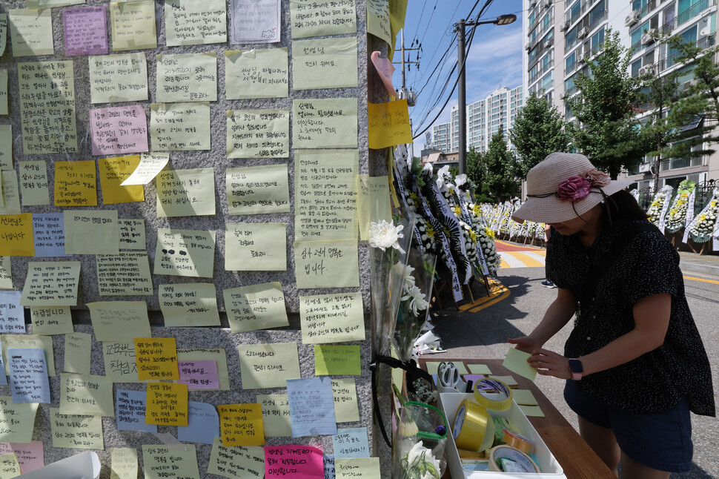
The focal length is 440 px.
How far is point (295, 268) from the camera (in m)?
0.792
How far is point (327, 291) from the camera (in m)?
0.791
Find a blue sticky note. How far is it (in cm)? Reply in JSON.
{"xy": [311, 406], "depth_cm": 81.7}
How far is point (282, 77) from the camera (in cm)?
76.7
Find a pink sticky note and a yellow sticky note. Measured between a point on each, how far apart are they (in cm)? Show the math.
Pink sticky note: pixel (118, 130), depth ≈ 81.4 cm
Yellow sticky note: pixel (268, 364), depth ≈ 81.6 cm
Gap in the image plane ≈ 51.7 cm
Depth gap = 81.6 - 81.4 = 0.2 cm
Total distance = √(gap in the image plane² + depth gap²) = √(51.7² + 0.2²) = 51.7 cm
